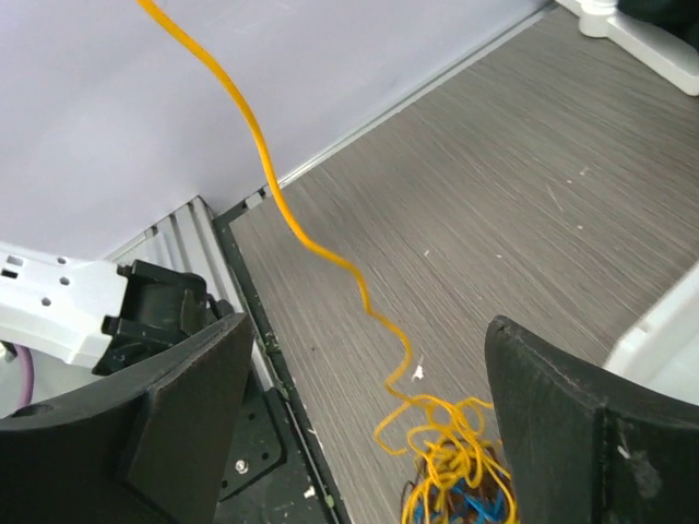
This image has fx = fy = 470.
[request] Along the camera's optical axis, how much farther is the spot at (x=24, y=96) than the spot at (x=229, y=465)? Use cm.
[reply] 12.4
[request] Can you see whether the spot at (x=410, y=124) or the spot at (x=696, y=128) is farther from the camera?
[reply] spot at (x=410, y=124)
[request] Does the gap between the lens and the spot at (x=590, y=249) exceed 20 cm? (yes/no)
[reply] yes
[request] Work out which of the spot at (x=24, y=206) and the spot at (x=506, y=443) is closer to the camera.
[reply] spot at (x=506, y=443)
[request] I need the actual distance from the spot at (x=24, y=206) to the spot at (x=590, y=249), not the on-screen one. Use cm.
[reply] 62.9
